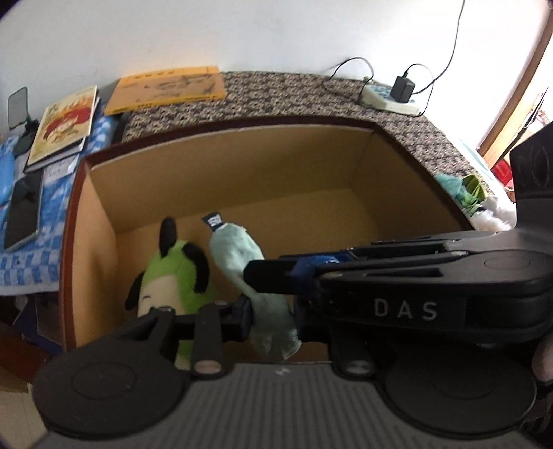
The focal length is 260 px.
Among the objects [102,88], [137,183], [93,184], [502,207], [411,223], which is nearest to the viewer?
[93,184]

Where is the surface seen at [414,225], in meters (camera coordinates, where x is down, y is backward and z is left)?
(-0.005, -0.265, -0.147)

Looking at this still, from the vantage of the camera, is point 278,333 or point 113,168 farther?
point 113,168

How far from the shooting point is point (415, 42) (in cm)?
59.9

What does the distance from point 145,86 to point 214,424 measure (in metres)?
0.61

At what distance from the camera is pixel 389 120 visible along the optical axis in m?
0.55

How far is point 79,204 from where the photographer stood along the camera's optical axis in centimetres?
14.8

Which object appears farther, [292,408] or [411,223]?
[411,223]

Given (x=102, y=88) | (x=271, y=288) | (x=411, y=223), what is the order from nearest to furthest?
(x=271, y=288)
(x=411, y=223)
(x=102, y=88)

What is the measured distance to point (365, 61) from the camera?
64.2 centimetres

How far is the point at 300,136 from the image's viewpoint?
0.26 metres

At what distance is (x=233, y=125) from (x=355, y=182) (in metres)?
0.19

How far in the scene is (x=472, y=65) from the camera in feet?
2.30

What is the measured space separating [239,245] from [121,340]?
93mm

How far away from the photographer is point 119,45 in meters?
0.39

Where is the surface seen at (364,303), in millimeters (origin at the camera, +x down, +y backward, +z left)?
(22, -71, -23)

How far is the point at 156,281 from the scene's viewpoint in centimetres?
15.7

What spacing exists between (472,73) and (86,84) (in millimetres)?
1402

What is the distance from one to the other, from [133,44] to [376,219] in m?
0.64

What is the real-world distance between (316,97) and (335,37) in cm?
24.0

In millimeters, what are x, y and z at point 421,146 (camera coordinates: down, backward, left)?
(-187, -499, -308)

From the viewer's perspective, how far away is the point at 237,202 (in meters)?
0.29

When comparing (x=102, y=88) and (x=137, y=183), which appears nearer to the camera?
(x=137, y=183)
